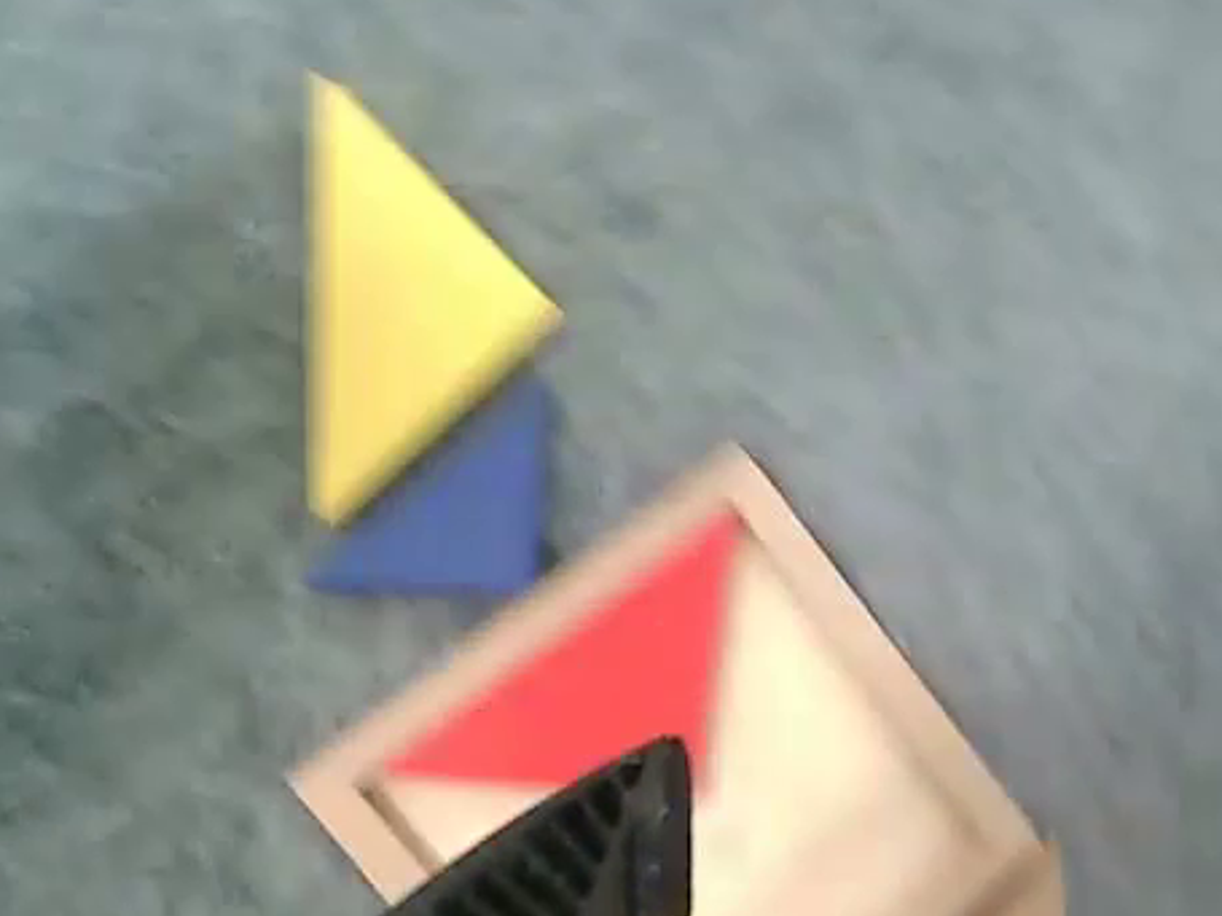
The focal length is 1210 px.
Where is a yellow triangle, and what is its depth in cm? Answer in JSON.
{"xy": [404, 312], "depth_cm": 27.0}
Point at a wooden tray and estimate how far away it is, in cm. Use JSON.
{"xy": [815, 868], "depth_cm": 28.7}
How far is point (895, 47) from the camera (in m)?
0.30
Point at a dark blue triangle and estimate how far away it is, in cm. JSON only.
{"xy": [441, 517], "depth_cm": 26.8}
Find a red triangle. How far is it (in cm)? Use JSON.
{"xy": [573, 675], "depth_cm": 27.0}
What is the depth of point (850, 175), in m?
0.30
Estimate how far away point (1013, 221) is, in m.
0.31
